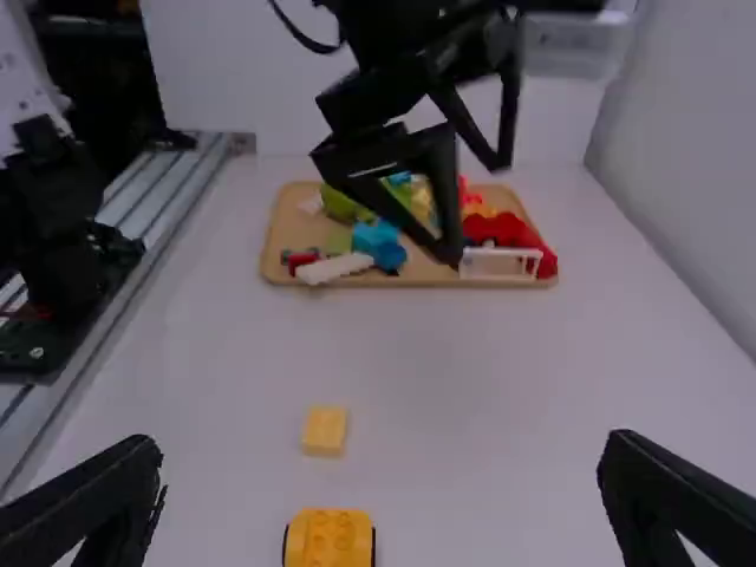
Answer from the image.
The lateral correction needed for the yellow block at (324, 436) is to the left.
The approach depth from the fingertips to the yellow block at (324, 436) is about 21.7 centimeters.
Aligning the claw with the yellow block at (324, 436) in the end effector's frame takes 4.7 centimeters to the left and 20.0 centimeters down.
